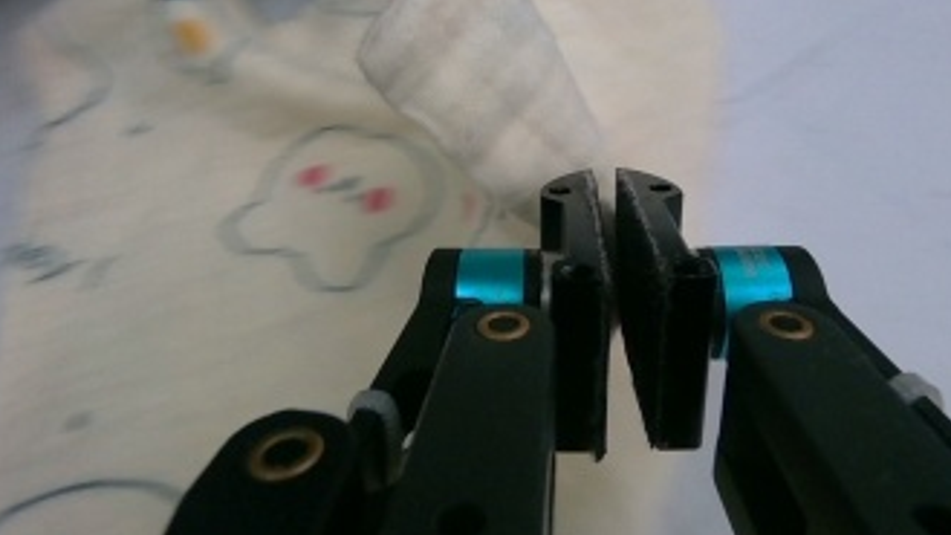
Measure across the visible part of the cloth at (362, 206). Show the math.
Real span ≈ 19.4 cm
Opposite edges: (6, 275), (707, 141)
Span in pixels = √((707 − 6)² + (275 − 141)²) = 714 px
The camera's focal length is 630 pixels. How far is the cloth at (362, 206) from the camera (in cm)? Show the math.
Depth = focal length × real span ÷ span in pixels = 630 × 19.4 ÷ 714 = 17.1 cm
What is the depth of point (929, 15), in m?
0.22
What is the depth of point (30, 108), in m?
0.20
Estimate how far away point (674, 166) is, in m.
0.18
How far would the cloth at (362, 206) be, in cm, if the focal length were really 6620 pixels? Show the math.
Depth = focal length × real span ÷ span in pixels = 6620 × 19.4 ÷ 714 = 179.9 cm
